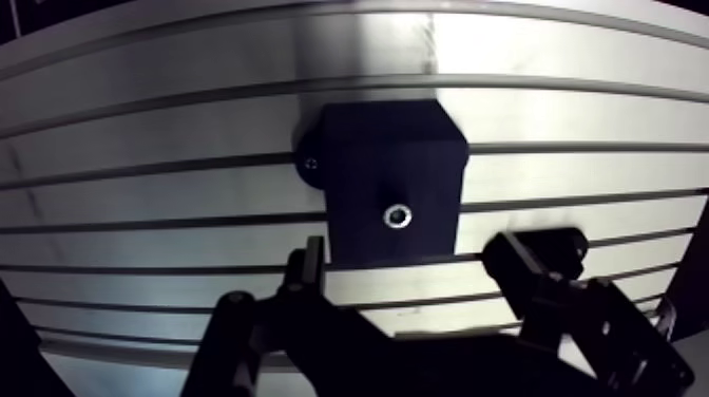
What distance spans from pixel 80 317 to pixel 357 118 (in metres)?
0.375

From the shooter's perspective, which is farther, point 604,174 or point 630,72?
point 604,174

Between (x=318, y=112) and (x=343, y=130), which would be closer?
(x=343, y=130)

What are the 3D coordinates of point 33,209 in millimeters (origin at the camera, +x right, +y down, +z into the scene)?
(-285, 6, 298)

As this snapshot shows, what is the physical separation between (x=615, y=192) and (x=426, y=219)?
0.209 meters

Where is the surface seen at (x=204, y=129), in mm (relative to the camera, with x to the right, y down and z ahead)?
(-93, -50, 265)

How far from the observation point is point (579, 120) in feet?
0.855

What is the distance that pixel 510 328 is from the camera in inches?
15.11

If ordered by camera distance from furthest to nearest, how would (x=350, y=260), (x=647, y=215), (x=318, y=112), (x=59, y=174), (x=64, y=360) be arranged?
1. (x=64, y=360)
2. (x=647, y=215)
3. (x=59, y=174)
4. (x=318, y=112)
5. (x=350, y=260)

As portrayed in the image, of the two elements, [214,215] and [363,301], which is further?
[363,301]

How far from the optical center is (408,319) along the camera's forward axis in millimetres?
367

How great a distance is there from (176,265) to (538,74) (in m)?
0.323

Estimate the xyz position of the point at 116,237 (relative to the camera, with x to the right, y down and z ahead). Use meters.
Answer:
(-0.194, 0.030, 0.314)

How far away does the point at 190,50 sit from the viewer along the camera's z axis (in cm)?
23.5

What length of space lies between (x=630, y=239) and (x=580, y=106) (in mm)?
173

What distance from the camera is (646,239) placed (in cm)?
32.7

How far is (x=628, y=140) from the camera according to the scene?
0.268m

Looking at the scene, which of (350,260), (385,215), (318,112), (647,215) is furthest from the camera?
(647,215)

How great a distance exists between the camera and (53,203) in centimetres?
29.5

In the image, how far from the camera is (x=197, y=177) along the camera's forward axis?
11.26 inches

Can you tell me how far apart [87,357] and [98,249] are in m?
0.182

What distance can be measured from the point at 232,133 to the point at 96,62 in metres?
0.114

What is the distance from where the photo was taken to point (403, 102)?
0.820ft
